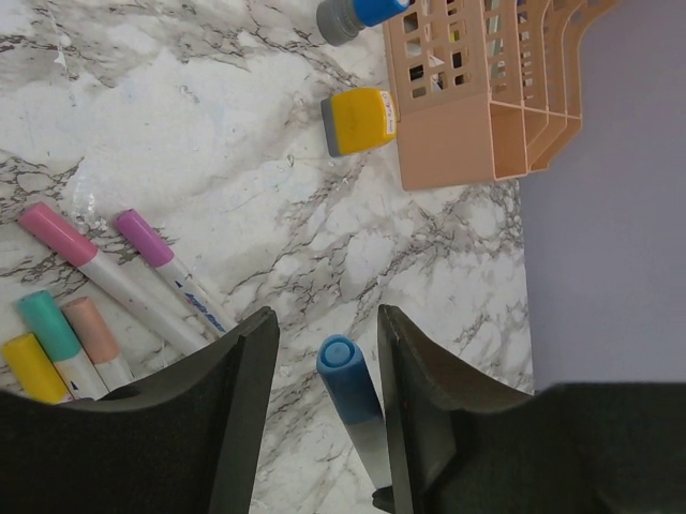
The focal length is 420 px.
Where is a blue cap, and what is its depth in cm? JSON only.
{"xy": [341, 366], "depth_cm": 11.0}
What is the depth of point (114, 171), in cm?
20.4
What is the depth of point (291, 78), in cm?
29.1
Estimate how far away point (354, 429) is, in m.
0.128
